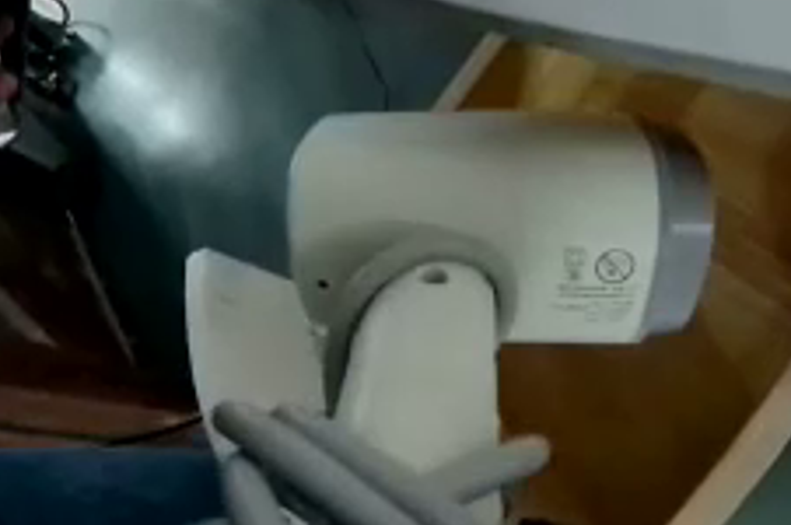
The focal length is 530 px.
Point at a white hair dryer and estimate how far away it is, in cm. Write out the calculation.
Pixel: (488, 246)
Edge pixels: (288, 260), (713, 193)
Size in the image = sqrt((713 - 288)^2 + (260 - 193)^2) = 430 px
Actual size: about 11.2 cm
Distance from the camera = focal length * actual size / size in the image = 530 * 11.2 / 430 = 13.8 cm
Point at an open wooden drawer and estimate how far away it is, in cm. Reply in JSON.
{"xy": [785, 274], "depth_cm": 26.0}
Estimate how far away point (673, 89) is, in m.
0.316
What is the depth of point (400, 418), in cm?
10.4
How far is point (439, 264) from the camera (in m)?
0.126
